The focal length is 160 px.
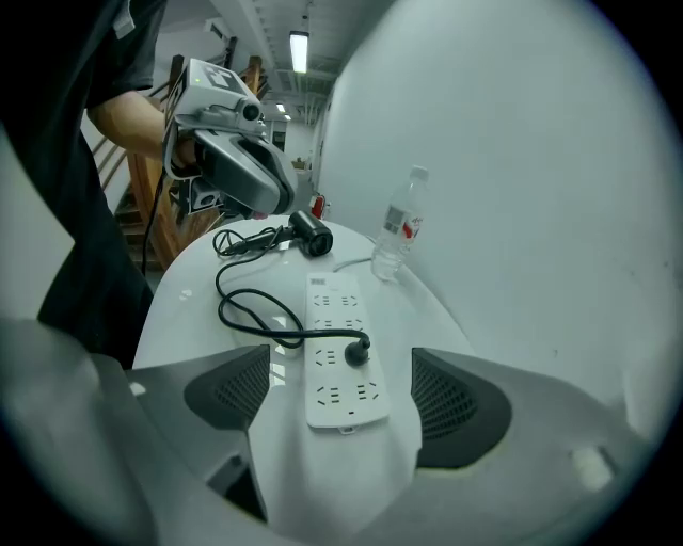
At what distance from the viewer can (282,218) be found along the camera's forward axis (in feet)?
1.603

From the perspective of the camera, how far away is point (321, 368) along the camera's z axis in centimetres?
16.6

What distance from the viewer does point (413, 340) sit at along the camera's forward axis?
24.2 cm

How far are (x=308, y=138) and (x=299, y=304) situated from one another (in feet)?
21.090

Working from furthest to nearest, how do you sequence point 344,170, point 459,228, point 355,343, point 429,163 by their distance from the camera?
point 344,170
point 429,163
point 459,228
point 355,343

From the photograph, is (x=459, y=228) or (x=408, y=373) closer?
(x=408, y=373)

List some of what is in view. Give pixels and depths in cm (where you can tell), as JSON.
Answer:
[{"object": "white power strip", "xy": [343, 347], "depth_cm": 18.9}, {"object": "clear water bottle", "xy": [397, 230]}, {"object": "black hair dryer", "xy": [311, 233], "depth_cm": 32.6}]

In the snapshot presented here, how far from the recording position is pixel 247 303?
0.239 metres

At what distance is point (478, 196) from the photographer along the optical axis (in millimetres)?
235

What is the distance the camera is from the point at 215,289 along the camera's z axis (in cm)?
24.3

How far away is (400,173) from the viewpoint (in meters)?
0.476

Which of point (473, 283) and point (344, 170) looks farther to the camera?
point (344, 170)

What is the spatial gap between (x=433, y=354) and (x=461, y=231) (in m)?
0.321

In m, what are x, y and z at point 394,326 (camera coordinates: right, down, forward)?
(0.091, 0.095, 0.258)

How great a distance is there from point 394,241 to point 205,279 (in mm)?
367

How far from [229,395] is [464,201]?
1.376 feet

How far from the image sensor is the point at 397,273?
375 mm

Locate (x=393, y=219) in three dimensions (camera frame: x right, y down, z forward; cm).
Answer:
(9.4, -9.4, 27.4)
